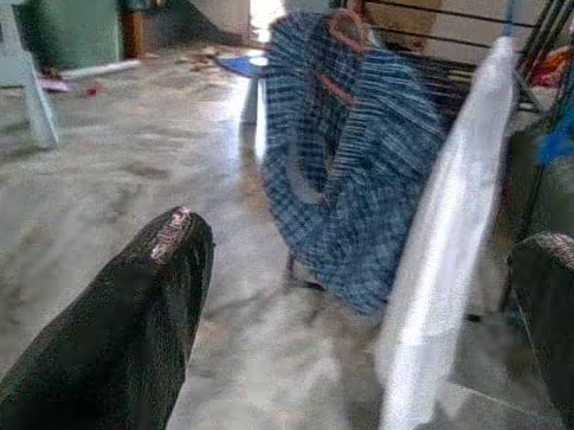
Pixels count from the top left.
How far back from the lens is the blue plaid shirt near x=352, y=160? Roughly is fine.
62 centimeters

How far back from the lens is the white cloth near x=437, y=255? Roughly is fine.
57 centimeters

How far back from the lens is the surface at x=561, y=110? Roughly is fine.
107 centimeters

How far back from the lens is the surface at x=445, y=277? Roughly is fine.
58 centimeters

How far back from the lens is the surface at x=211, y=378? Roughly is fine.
100 centimeters

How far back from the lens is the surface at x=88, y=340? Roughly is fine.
6 centimeters

